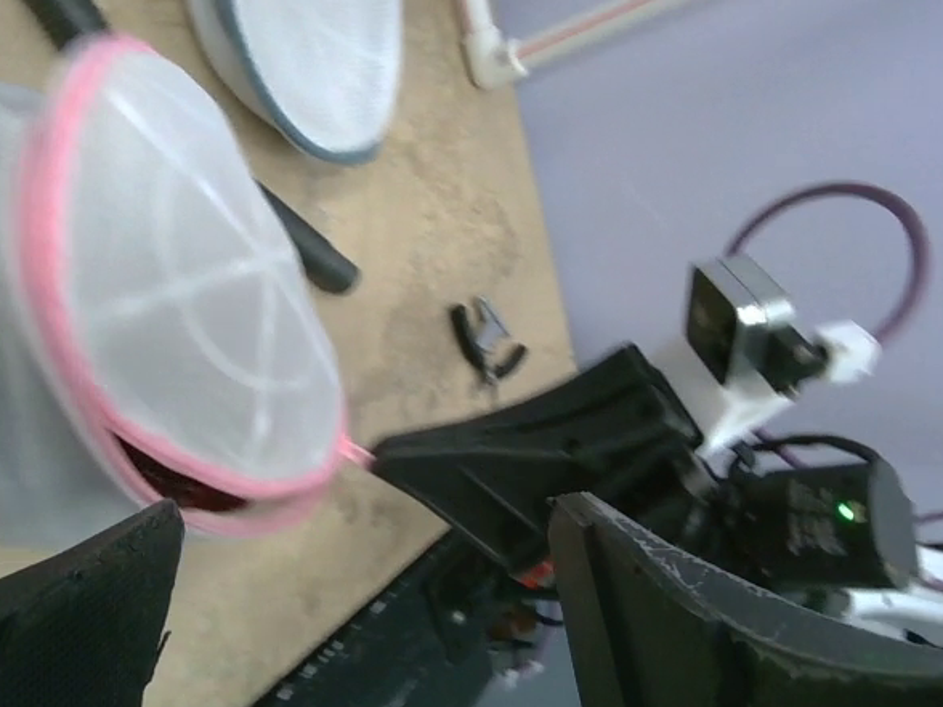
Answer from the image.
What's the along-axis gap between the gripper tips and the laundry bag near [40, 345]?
1.6 inches.
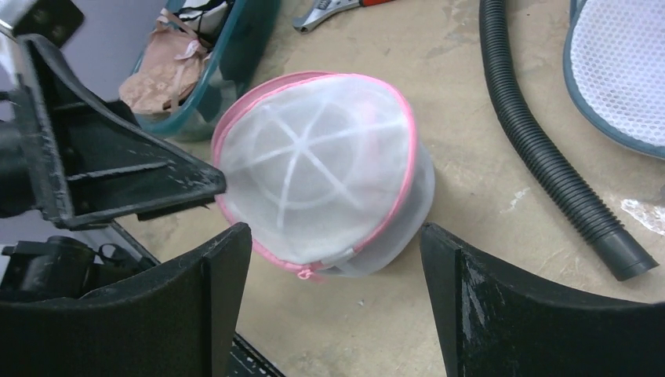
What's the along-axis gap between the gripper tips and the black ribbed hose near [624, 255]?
0.8 inches.
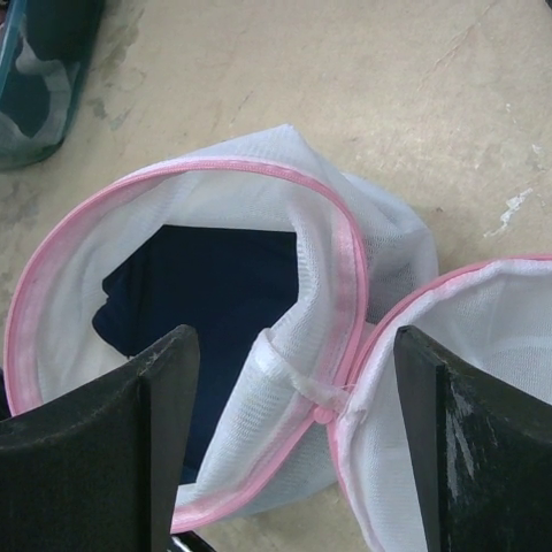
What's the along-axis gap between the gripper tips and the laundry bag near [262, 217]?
2.8 inches.
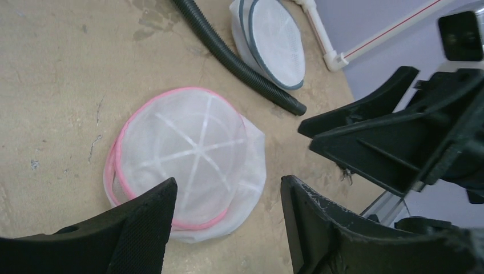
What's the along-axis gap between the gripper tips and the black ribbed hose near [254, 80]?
10.2 inches.
